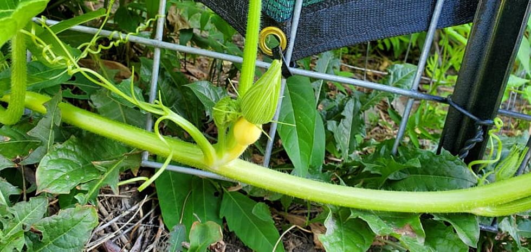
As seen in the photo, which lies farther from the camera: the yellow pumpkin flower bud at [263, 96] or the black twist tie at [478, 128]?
the black twist tie
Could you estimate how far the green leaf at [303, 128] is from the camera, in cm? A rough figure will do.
65 centimetres
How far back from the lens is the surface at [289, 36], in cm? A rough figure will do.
61 centimetres
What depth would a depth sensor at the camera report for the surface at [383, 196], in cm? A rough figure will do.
61 centimetres
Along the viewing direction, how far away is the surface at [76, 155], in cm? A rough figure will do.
61 centimetres
